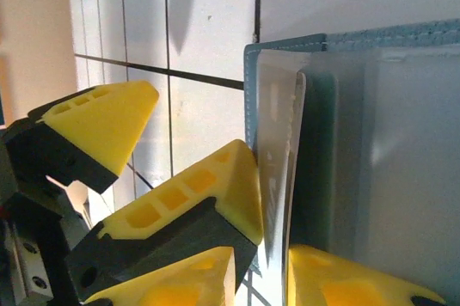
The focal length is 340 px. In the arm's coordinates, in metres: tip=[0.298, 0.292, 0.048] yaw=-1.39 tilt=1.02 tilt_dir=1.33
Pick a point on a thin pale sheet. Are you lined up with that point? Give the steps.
Thin pale sheet: at (279, 151)
Where the gripper would land if lowered vertically: (327, 239)
Error right in the picture ≈ -0.014 m
Error up in the picture ≈ 0.027 m
Picture right, in the arm's axes = (cos(yaw), sin(yaw)) = (cos(-1.39), sin(-1.39)) = (0.180, -0.984)
Picture up, in the arm's axes = (-sin(yaw), cos(yaw)) = (0.984, 0.180)
Move = error right * picture right + error up * picture up = -0.014 * (0.180, -0.984) + 0.027 * (0.984, 0.180) = (0.024, 0.019) m
Goal = tip + move = (0.298, 0.292) + (0.024, 0.019) = (0.322, 0.311) m
Distance to move = sqrt(0.024^2 + 0.019^2) = 0.031 m
Lined up (within 0.02 m)? 0.031 >= 0.02, so no
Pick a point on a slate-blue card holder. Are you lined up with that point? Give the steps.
Slate-blue card holder: at (423, 143)
Where the gripper would land if lowered vertically: (327, 239)
Error right in the picture ≈ 0.029 m
Error up in the picture ≈ 0.033 m
Picture right, in the arm's axes = (cos(yaw), sin(yaw)) = (cos(-1.39), sin(-1.39)) = (0.180, -0.984)
Picture up, in the arm's axes = (-sin(yaw), cos(yaw)) = (0.984, 0.180)
Move = error right * picture right + error up * picture up = 0.029 * (0.180, -0.984) + 0.033 * (0.984, 0.180) = (0.038, -0.023) m
Goal = tip + move = (0.298, 0.292) + (0.038, -0.023) = (0.336, 0.269) m
Distance to move = sqrt(0.038^2 + (-0.023)^2) = 0.044 m
Lined up (within 0.02 m)? 0.044 >= 0.02, so no
